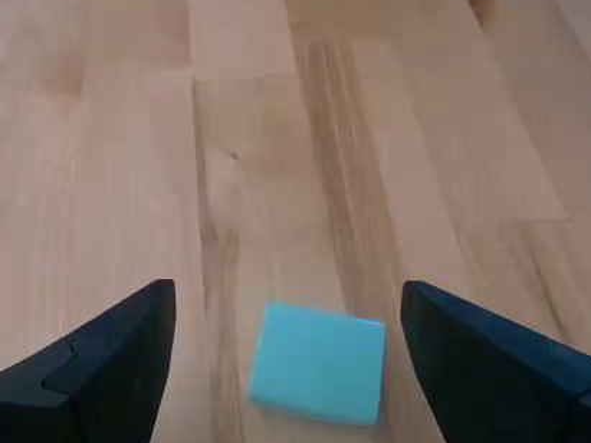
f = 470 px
**Relative move from jaws to the blue block (inches)? No need to be exact. Answer in a sentence.**
The blue block is 0 inches to the right, 1 inch down and 0 inches forward.

